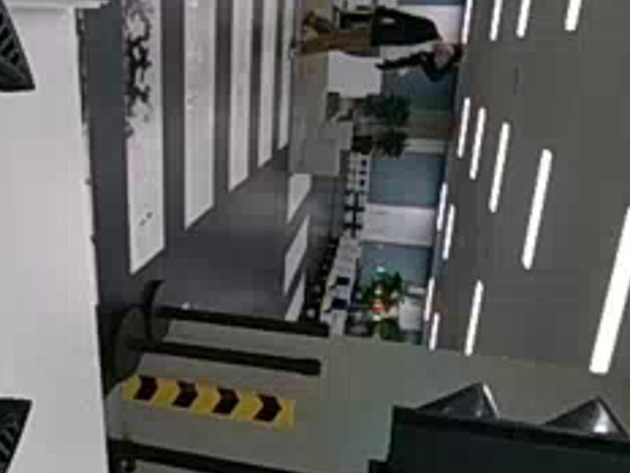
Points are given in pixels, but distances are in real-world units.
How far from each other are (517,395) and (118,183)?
2046 mm

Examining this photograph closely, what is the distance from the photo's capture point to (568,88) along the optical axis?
582.0cm

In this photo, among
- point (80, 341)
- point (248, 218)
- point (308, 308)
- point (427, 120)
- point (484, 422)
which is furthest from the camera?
point (427, 120)

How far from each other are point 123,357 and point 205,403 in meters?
0.415

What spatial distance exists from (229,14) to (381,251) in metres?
12.185

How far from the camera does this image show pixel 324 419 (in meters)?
2.561

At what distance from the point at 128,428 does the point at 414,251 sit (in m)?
13.210

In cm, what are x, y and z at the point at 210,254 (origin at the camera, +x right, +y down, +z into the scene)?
(-69.8, 11.7, 384.8)

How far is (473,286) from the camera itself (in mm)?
9227

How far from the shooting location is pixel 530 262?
6409 mm

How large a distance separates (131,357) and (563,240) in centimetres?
416.4

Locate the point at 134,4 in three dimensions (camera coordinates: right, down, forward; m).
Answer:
(-0.745, -0.959, 2.361)

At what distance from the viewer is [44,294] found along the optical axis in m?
0.563

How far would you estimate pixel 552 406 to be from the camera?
277.8cm

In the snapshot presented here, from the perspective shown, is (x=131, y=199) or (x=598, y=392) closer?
(x=131, y=199)

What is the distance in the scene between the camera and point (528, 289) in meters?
6.436

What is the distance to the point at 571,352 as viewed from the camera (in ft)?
16.134

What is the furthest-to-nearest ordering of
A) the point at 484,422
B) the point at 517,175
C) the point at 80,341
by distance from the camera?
1. the point at 517,175
2. the point at 484,422
3. the point at 80,341

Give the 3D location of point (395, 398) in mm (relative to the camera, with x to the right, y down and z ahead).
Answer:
(356, 740, 2745)

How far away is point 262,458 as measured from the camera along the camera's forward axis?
8.611 ft

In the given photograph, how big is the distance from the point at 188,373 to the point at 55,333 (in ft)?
7.192

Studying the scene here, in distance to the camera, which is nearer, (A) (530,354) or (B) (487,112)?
(A) (530,354)

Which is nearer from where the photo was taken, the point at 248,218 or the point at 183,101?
the point at 183,101
